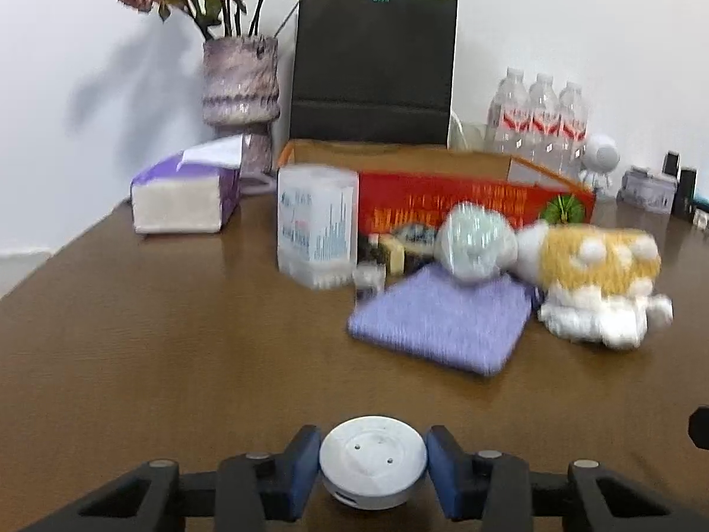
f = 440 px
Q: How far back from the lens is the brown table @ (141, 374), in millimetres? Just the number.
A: 226
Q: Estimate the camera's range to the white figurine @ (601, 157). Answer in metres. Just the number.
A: 0.745
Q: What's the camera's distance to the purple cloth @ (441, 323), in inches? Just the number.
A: 10.6
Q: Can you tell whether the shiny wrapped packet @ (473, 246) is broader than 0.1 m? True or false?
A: False
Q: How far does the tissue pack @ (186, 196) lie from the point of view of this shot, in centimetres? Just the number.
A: 41.2
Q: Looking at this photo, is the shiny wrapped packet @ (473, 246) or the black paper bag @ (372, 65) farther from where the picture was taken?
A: black paper bag
